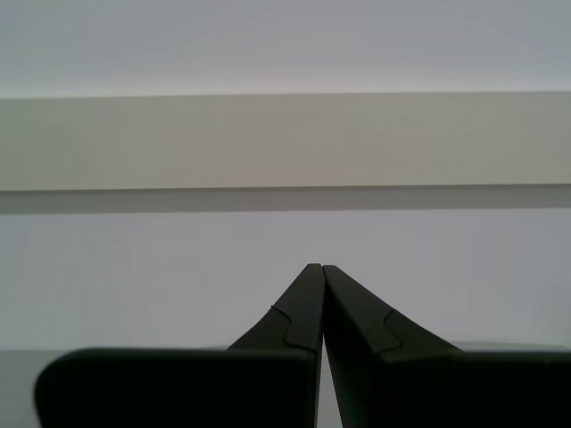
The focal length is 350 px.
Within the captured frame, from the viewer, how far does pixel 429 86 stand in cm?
43.3

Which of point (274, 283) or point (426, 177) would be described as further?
point (274, 283)

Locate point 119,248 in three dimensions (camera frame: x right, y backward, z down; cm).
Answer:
(-26.8, -53.6, 5.1)

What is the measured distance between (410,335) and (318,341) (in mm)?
17

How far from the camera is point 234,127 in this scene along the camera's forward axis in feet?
1.45

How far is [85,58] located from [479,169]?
0.53 meters

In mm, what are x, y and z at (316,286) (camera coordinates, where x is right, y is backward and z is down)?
(6, -86, 18)

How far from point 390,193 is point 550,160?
208 millimetres

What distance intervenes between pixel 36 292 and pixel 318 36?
22.97 inches

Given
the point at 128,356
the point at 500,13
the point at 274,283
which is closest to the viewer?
the point at 128,356

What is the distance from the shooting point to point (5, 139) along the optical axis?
0.45 m

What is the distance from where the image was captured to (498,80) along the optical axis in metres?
0.43

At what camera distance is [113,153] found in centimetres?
45.8

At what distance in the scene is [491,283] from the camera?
53.7 centimetres

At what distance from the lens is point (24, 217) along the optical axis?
524 mm

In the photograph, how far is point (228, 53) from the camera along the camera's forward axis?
16.94 inches

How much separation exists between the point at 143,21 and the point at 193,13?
0.209 feet

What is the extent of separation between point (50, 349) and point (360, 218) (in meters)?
0.57

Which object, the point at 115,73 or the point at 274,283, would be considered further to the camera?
the point at 274,283

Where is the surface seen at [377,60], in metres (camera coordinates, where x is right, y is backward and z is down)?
(0.108, -0.427, -0.194)

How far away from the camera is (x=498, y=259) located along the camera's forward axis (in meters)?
0.53

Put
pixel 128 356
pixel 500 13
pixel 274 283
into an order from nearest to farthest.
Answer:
pixel 128 356 → pixel 500 13 → pixel 274 283
